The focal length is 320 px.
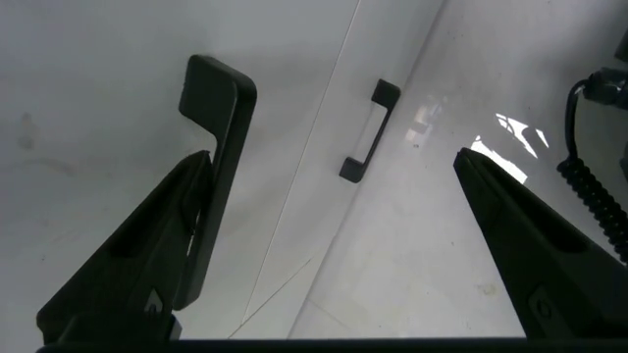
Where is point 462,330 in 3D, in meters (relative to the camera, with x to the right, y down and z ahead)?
(0.246, 0.251, 0.518)

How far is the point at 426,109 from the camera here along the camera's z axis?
47.3 cm

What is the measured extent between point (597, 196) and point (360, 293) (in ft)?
1.320

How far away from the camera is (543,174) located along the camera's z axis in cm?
42.3

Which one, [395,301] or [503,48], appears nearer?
[503,48]

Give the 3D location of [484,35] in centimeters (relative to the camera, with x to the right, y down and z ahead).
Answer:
(22.7, -19.1, 41.9)

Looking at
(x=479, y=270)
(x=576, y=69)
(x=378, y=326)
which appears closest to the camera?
(x=576, y=69)

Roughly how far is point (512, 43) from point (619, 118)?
15.3 centimetres

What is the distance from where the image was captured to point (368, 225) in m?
0.558

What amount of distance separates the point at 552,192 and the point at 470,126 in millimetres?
138

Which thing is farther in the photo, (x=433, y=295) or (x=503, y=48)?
(x=433, y=295)

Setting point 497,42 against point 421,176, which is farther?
point 421,176

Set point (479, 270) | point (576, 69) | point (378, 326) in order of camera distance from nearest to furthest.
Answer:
point (576, 69) → point (479, 270) → point (378, 326)

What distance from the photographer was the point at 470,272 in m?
0.493

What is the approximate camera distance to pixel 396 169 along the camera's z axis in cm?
51.3

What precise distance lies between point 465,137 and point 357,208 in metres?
0.209

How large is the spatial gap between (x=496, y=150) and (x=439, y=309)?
0.907 ft

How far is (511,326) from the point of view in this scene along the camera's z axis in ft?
1.588

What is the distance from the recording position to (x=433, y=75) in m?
0.458

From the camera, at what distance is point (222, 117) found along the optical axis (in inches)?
4.47

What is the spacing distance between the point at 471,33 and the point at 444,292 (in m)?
0.396

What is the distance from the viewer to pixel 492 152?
44.8 centimetres

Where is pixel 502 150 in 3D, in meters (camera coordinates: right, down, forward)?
(0.265, -0.040, 0.442)
